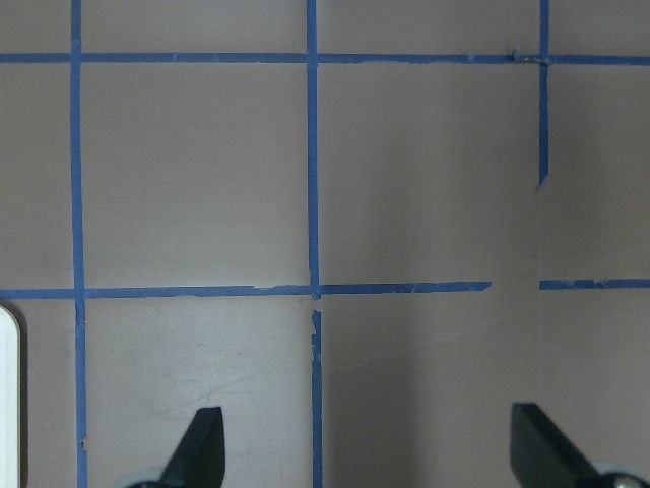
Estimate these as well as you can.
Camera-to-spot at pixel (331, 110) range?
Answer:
Approximately 489mm.
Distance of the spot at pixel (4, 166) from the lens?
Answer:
Approximately 475mm.
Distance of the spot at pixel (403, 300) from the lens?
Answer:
Approximately 494mm.
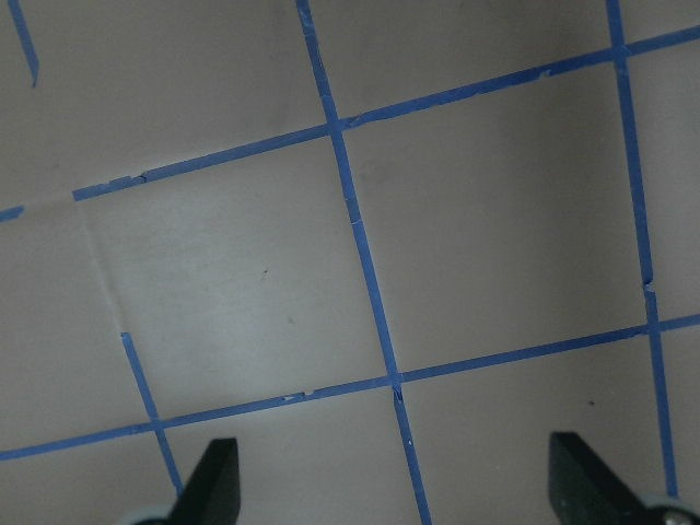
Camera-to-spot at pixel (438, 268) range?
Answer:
Approximately 461mm.
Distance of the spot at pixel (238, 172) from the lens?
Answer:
Approximately 454mm.
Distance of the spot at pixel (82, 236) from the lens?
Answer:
Approximately 478mm.
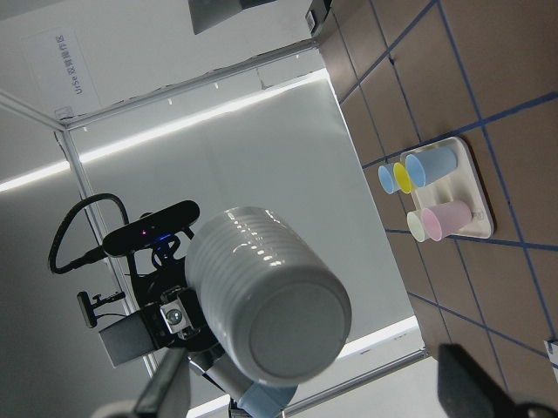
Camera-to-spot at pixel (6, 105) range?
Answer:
Approximately 1032mm.
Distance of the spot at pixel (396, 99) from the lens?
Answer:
Approximately 1019mm.
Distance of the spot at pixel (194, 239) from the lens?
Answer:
Approximately 325mm.
